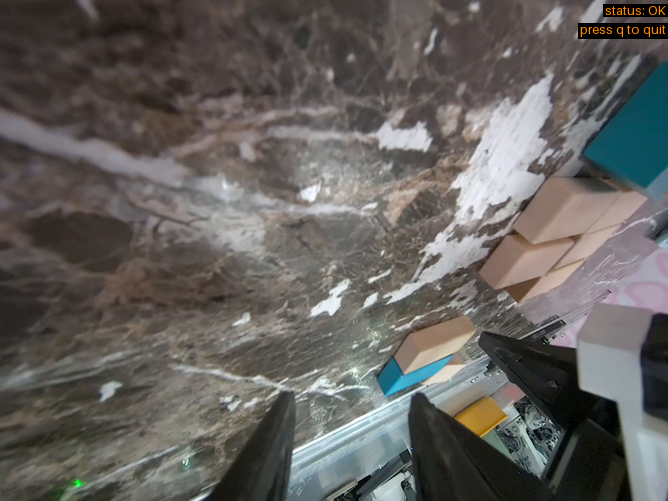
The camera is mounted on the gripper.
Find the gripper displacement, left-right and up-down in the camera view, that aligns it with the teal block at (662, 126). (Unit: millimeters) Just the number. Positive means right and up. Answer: +129, +79
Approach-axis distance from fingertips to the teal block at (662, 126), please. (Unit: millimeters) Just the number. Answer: 63
